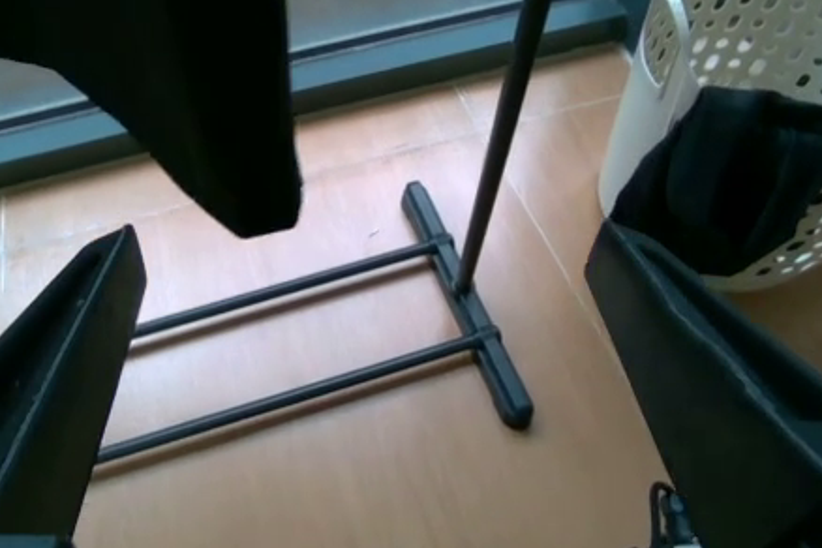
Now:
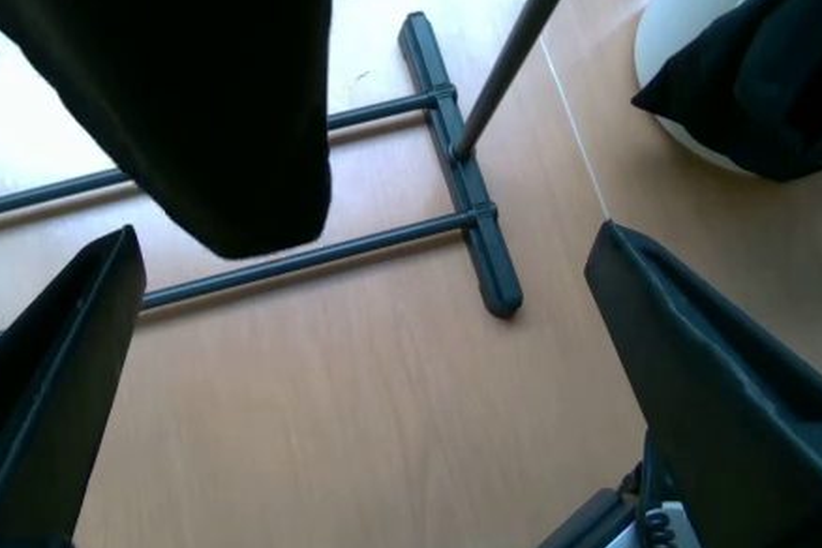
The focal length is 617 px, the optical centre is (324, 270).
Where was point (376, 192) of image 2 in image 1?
[393, 326]
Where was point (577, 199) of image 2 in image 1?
[569, 321]
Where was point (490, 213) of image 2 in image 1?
[494, 334]
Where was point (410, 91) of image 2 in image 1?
[414, 241]
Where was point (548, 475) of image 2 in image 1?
out of view
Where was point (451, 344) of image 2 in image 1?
[472, 456]
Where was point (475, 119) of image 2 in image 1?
[469, 250]
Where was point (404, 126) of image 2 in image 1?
[412, 271]
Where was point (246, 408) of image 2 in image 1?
[286, 525]
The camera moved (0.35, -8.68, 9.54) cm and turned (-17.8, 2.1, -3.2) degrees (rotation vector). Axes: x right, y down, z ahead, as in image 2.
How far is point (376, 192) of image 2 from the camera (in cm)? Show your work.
Same point in image 1: (393, 326)
Lens distortion: small
With the camera's turn undone = (393, 326) rotated by (17.8, -2.1, 3.2) degrees = (373, 135)
Disparity in y = 135 - 192 = -57 px
Pixels from centre = 135 - 270 = -135 px
Depth = (focal length * move down - pixels from centre * move ahead) / disparity = (617 * (-8.68) - (-135) * 9.54) / (-57) = (-5355.56 - (-1287.9)) / (-57) = -4067.66 / (-57) = 71.4 cm
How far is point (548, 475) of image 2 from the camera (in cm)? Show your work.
Same point in image 1: out of view, so can't triangulate
Depth ~ 65.6 cm
